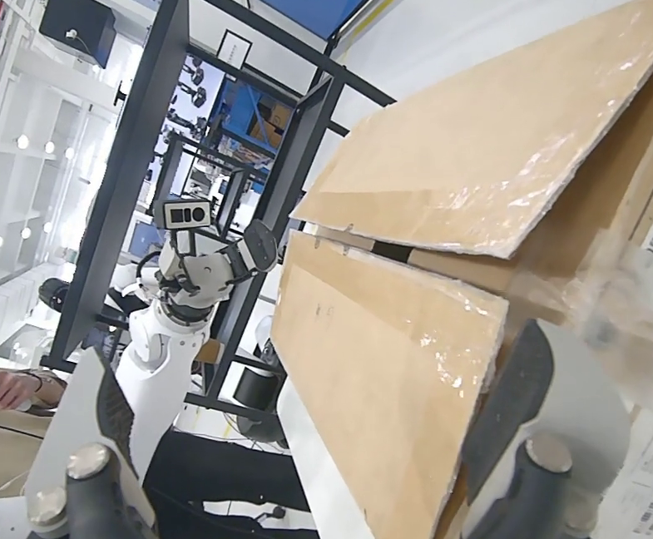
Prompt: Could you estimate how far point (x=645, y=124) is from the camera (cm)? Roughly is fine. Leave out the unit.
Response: 12

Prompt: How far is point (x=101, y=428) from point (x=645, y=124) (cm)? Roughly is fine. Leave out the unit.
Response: 18

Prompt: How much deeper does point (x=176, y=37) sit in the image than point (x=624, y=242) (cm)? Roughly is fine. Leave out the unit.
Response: 70

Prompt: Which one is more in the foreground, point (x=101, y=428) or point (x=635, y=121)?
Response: point (x=101, y=428)

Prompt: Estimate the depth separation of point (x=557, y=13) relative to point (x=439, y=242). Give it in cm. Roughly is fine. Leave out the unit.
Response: 132

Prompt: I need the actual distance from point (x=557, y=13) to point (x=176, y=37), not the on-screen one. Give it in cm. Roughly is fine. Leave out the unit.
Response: 141

